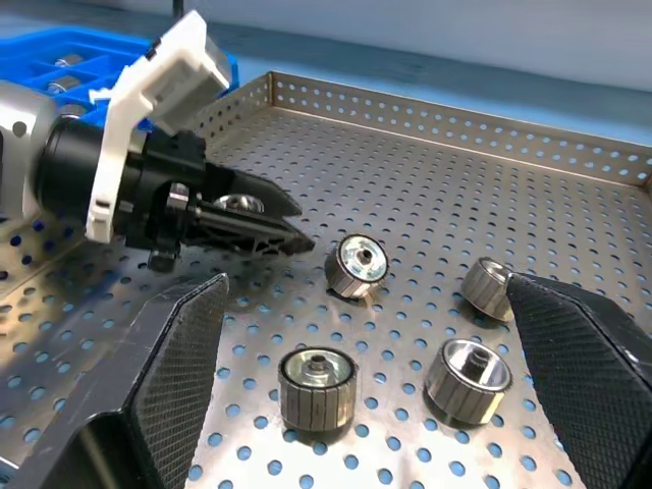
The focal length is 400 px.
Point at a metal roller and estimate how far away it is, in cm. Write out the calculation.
Pixel: (318, 377)
Edge pixels: (317, 347), (317, 431)
Apparent size = 431 - 347 = 84 px
Physical size ≈ 3.7 cm
Depth = focal length * physical size / apparent size = 400 * 3.7 / 84 = 17.6 cm
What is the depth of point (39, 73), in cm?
42.7
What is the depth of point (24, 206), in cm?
18.6
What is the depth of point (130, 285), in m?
0.25
